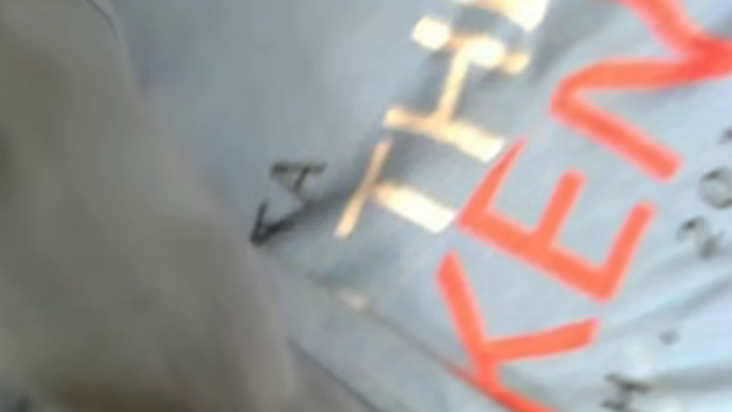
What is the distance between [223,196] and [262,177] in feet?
0.038

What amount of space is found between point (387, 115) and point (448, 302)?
5.9 centimetres

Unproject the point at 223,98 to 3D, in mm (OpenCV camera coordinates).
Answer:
(-38, -28, 183)

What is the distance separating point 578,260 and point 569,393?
0.044 meters

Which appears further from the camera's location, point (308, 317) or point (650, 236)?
point (650, 236)

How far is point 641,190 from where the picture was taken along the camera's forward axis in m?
0.219

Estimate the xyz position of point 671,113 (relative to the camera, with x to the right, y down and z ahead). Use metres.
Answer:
(0.089, -0.027, 0.218)

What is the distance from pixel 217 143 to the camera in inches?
7.23

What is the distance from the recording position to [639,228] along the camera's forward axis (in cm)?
22.0

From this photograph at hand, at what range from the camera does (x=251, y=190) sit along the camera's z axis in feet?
0.614

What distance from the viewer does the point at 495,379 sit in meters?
0.217

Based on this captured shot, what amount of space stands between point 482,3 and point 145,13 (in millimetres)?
91

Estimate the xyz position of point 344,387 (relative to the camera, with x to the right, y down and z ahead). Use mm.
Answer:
(-7, 54, 204)

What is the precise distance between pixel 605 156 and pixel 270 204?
0.329 feet

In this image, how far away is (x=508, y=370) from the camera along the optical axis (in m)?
0.218

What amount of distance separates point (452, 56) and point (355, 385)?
0.099 m

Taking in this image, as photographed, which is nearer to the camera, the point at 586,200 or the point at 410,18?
the point at 410,18

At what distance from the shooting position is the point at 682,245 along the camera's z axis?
224 millimetres

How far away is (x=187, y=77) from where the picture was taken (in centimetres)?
18.0

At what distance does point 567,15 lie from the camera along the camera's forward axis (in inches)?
8.10
